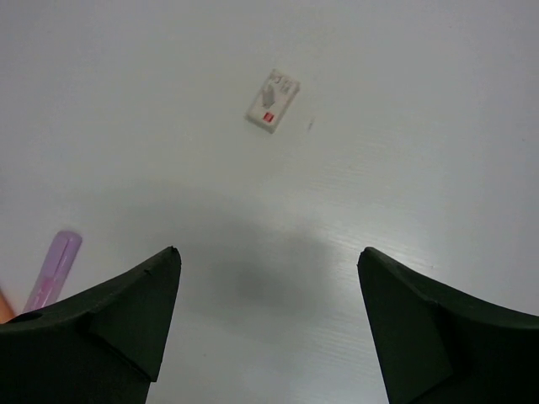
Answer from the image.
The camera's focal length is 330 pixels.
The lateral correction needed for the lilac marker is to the left.
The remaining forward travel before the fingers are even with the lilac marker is 10 cm.
